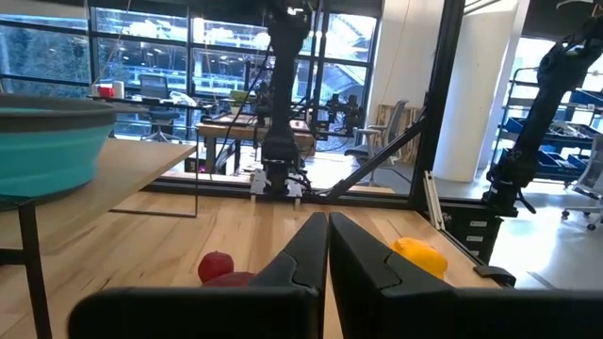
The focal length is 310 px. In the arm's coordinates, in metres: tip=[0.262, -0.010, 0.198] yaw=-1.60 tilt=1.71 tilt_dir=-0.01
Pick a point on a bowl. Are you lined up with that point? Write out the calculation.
Bowl: at (55, 130)
Going straight down, the gripper lands: below the image
Error right in the image ≈ -0.206 m
Error up in the image ≈ 0.132 m
Image right, in the arm's axes = (cos(yaw), sin(yaw)) = (cos(-1.60), sin(-1.60)) = (-0.029, -1.000)
Image up, in the arm's axes = (-sin(yaw), cos(yaw)) = (1.000, -0.029)
Move = error right · image right + error up · image up = -0.206 · (-0.029, -1.000) + 0.132 · (1.000, -0.029) = (0.138, 0.202) m
Target = tip + move = (0.262, -0.010) + (0.138, 0.202) = (0.400, 0.192) m
Length of the move = √(0.138² + 0.202²) = 0.245 m
Lined up (within 0.02 m)? 0.245 ≥ 0.02, so no
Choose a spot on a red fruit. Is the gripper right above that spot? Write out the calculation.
Red fruit: at (217, 265)
Going straight down, the gripper lands: below the image
Error right in the image ≈ -0.109 m
Error up in the image ≈ 0.257 m
Image right, in the arm's axes = (cos(yaw), sin(yaw)) = (cos(-1.60), sin(-1.60)) = (-0.029, -1.000)
Image up, in the arm's axes = (-sin(yaw), cos(yaw)) = (1.000, -0.029)
Move = error right · image right + error up · image up = -0.109 · (-0.029, -1.000) + 0.257 · (1.000, -0.029) = (0.260, 0.102) m
Target = tip + move = (0.262, -0.010) + (0.260, 0.102) = (0.522, 0.092) m
Length of the move = √(0.260² + 0.102²) = 0.279 m
Lined up (within 0.02 m)? 0.279 ≥ 0.02, so no
